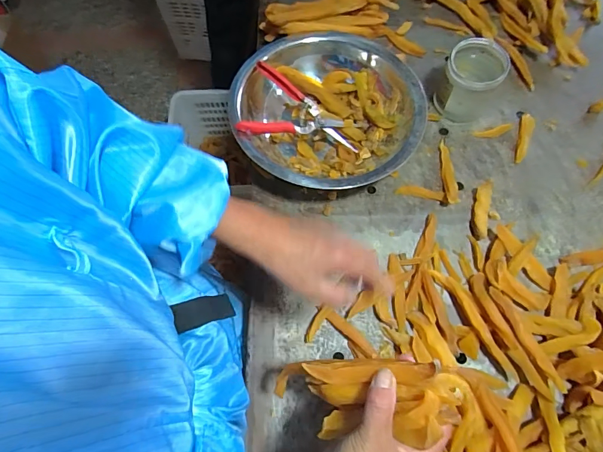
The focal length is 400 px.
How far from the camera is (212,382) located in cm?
37.9

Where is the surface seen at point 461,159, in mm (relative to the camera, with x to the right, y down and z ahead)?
(247, -102, 618)

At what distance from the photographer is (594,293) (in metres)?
0.508

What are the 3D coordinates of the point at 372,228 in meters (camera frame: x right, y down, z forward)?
(0.103, 0.004, 0.580)

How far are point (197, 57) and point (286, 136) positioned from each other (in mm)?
1209

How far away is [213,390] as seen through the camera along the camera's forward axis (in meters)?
0.377

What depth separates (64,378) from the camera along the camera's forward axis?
6.98 inches

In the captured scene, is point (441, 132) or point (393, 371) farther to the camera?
point (441, 132)

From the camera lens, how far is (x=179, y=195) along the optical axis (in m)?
0.331

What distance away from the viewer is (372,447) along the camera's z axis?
0.292 meters

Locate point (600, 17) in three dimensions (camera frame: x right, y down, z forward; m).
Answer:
(0.529, -0.370, 0.710)

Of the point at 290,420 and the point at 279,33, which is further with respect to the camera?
the point at 279,33

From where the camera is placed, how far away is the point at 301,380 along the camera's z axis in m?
0.505

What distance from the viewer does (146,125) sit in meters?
0.322

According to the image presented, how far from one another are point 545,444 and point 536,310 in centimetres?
15.8

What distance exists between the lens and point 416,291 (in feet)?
1.760

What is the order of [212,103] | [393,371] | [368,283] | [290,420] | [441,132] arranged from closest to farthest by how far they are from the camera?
[393,371] < [368,283] < [290,420] < [441,132] < [212,103]

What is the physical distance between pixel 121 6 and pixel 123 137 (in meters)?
1.833

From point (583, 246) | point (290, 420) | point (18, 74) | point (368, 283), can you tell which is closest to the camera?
point (18, 74)

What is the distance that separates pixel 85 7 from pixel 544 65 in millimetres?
1917

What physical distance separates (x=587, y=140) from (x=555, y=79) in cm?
12.3

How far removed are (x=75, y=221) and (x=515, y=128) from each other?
0.632 metres

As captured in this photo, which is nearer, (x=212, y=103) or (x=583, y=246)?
(x=583, y=246)
